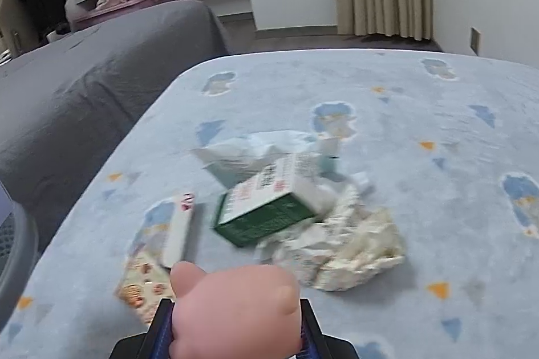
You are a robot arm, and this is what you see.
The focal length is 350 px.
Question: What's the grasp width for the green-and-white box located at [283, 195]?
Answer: approx. 4.3 centimeters

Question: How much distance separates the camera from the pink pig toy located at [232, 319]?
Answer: approx. 9.1 centimeters

